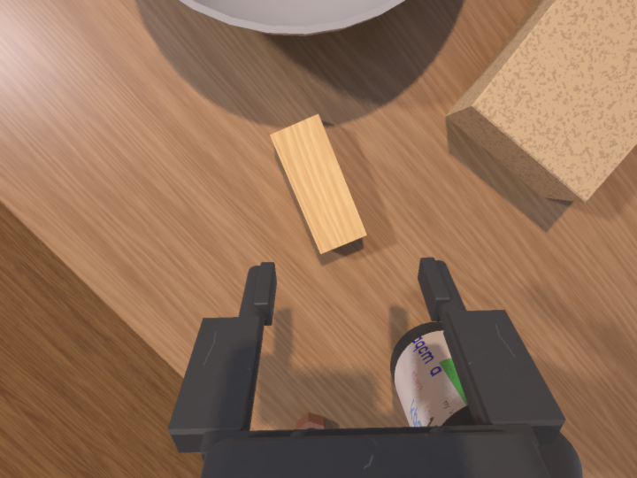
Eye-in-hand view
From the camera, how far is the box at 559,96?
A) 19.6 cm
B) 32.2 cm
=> A)
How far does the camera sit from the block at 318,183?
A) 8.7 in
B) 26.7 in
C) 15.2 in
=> A)
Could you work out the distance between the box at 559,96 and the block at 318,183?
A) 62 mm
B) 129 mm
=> B)
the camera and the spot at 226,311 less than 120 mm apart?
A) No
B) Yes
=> A)
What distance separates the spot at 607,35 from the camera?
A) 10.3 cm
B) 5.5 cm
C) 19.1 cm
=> C)
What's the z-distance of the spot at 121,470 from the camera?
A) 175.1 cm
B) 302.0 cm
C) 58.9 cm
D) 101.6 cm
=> C)
